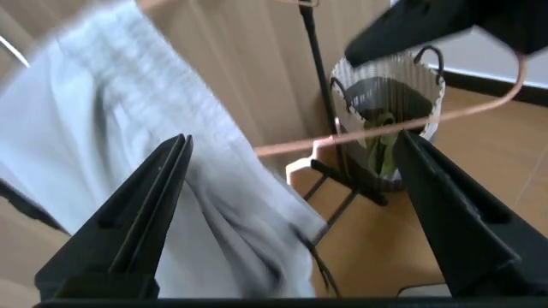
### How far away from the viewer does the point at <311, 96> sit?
110.7 cm

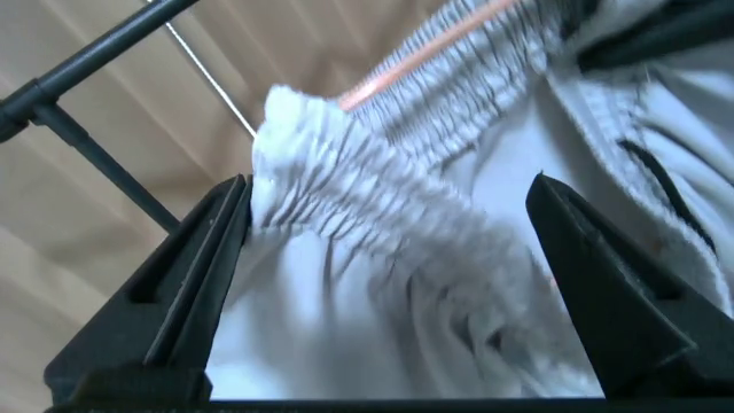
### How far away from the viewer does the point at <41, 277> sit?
58.2 cm

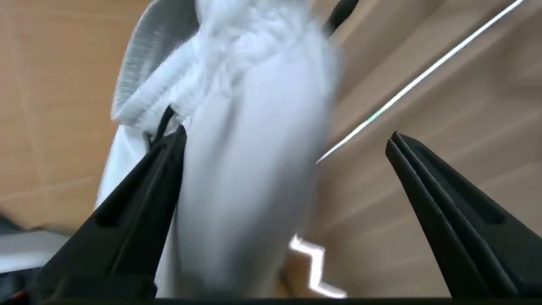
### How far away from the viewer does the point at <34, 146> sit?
91.9 cm

